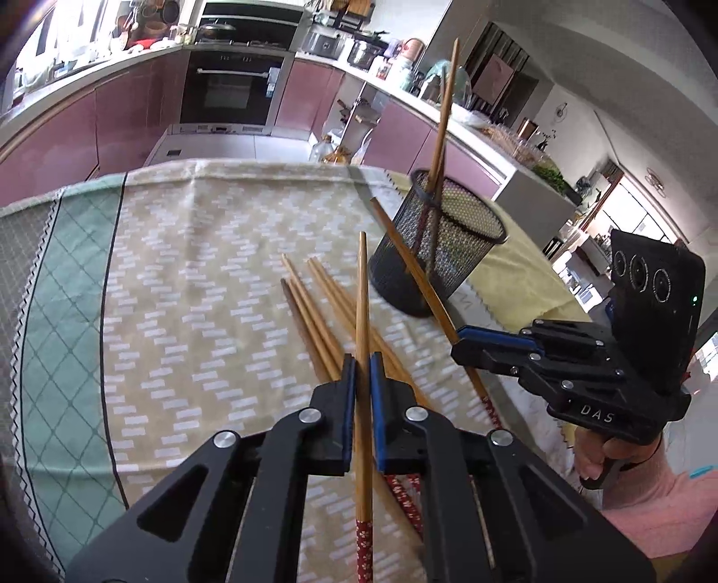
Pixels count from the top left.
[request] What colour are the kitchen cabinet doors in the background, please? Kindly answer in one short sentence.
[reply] The kitchen cabinet doors are pink.
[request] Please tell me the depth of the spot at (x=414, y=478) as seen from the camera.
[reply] 143mm
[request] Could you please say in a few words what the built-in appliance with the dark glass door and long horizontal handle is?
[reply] A built-in oven.
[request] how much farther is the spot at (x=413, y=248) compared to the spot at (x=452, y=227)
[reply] 27mm
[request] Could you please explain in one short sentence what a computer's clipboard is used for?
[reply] A clipboard temporarily stores copied or cut data so that it can be pasted elsewhere.
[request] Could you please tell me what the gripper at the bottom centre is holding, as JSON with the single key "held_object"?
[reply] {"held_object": "wooden chopstick"}
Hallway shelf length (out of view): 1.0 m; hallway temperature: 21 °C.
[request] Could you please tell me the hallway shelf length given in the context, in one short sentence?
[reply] The hallway shelf length is given as 1.0 m.
